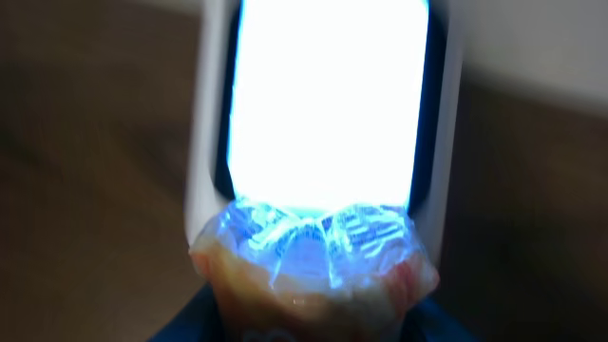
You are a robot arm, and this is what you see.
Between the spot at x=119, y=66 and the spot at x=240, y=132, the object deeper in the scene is the spot at x=119, y=66.
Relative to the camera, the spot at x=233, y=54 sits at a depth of 102 mm.
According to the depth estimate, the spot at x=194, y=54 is 197 mm from the camera.
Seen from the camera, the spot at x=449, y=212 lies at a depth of 172 mm.
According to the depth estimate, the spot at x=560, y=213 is 173 mm from the camera.
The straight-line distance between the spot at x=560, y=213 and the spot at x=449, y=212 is 64 mm.
